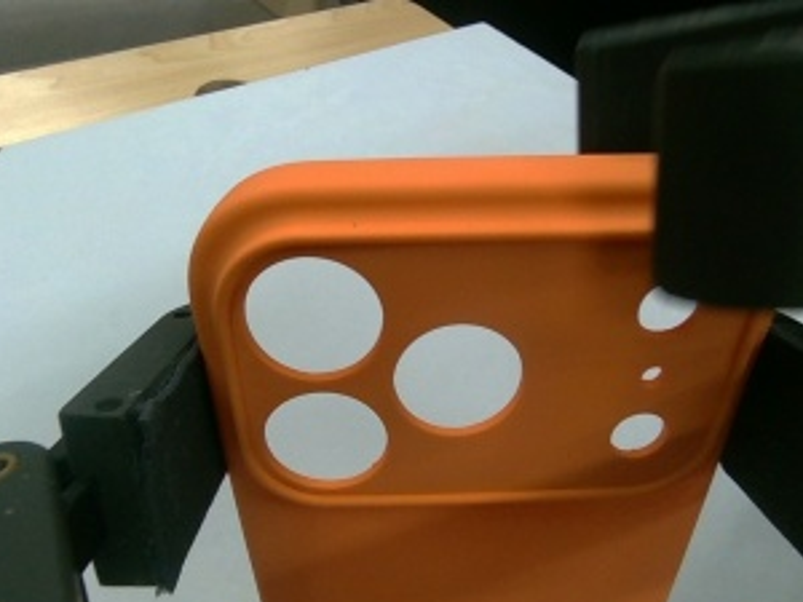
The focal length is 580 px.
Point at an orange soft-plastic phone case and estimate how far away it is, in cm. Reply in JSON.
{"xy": [507, 531], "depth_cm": 8.2}
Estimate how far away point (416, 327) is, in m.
0.07
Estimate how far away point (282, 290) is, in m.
0.28
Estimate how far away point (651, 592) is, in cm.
9.3
